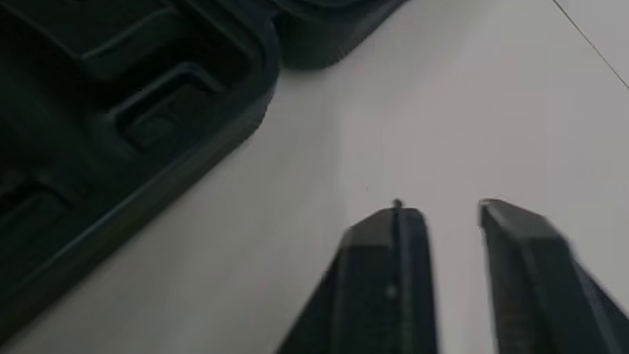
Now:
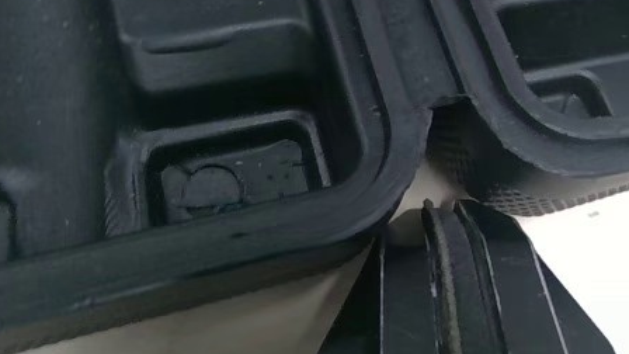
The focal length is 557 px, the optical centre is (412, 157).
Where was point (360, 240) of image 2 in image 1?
on the gripper
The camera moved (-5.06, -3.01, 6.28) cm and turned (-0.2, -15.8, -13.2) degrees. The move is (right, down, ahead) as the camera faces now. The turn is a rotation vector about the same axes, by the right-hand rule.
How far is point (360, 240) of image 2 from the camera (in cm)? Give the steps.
Match in image 1: it moves with the camera, so can't triangulate
Depth ≈ 7.3 cm
